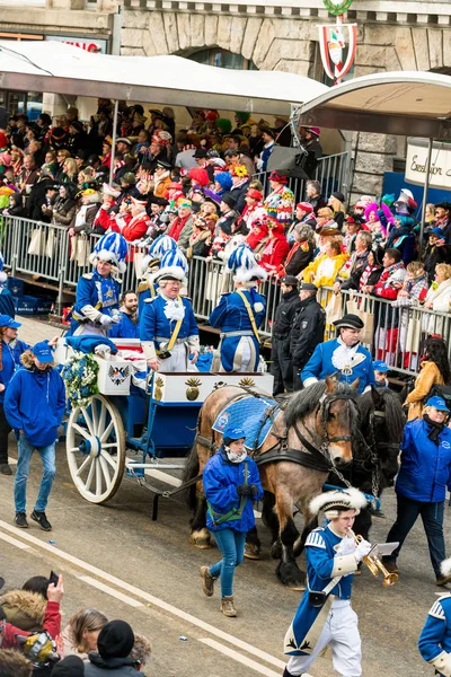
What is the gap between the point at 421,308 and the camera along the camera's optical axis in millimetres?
16328

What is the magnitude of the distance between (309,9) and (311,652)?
1931cm

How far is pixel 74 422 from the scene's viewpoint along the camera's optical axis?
547 inches

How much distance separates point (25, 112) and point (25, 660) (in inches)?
1067

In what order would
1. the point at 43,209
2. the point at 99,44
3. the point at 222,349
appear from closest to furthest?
the point at 222,349, the point at 43,209, the point at 99,44

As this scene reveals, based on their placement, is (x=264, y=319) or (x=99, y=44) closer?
(x=264, y=319)

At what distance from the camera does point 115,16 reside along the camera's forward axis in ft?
107

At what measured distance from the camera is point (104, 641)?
6953 millimetres

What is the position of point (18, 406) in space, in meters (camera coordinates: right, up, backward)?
(-1.74, -0.57, -12.46)

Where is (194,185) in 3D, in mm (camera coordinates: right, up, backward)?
(-447, 2203, -21359)

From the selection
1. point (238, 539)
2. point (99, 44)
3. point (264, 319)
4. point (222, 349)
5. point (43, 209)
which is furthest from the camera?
point (99, 44)

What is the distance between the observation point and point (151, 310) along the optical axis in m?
13.3

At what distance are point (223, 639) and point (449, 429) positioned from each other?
2904 mm

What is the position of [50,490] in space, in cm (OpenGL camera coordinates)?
(-155, -134, -1313)

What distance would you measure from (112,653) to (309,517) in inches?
183

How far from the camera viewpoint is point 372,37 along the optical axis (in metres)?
25.2

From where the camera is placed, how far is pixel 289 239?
1894 centimetres

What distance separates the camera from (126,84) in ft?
72.7

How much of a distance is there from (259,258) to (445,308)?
334cm

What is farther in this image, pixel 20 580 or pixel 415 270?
pixel 415 270

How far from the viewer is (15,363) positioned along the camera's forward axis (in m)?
14.5

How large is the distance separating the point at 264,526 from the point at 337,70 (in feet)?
41.1

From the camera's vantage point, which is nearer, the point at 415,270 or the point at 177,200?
the point at 415,270
